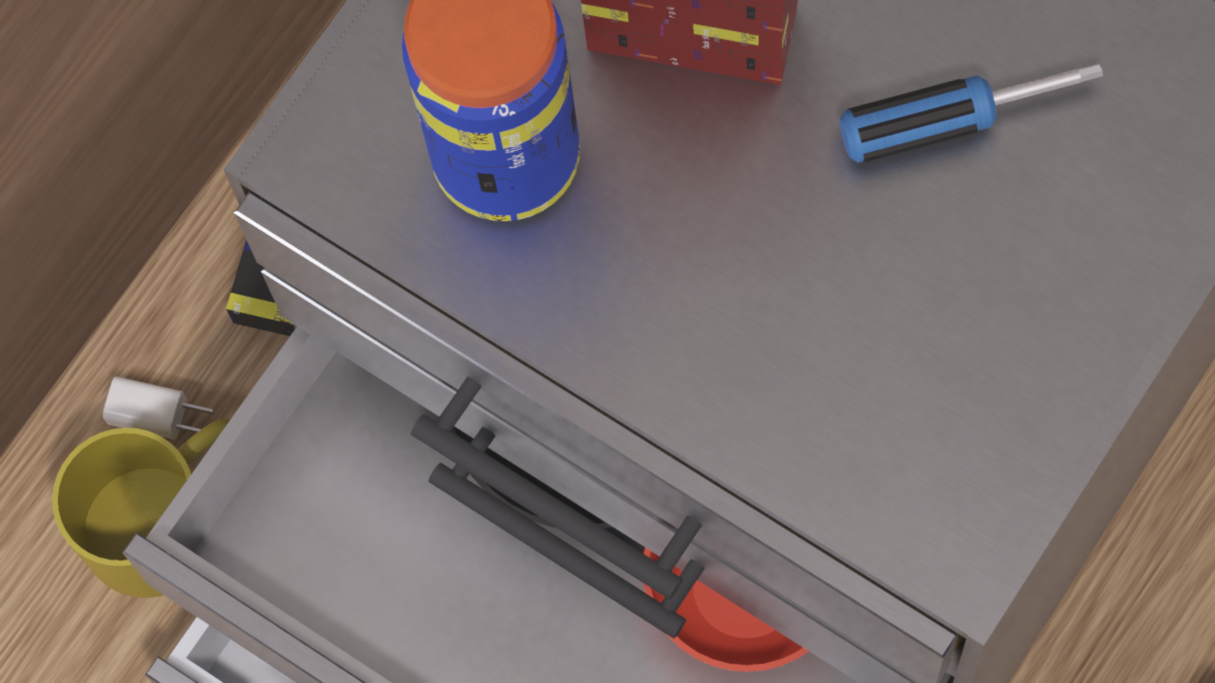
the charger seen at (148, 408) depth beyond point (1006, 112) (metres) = 0.40
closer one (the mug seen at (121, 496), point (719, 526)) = point (719, 526)
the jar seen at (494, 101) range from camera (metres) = 1.29
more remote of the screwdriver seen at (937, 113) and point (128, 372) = point (128, 372)
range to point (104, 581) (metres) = 1.80
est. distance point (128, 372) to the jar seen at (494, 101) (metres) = 0.62
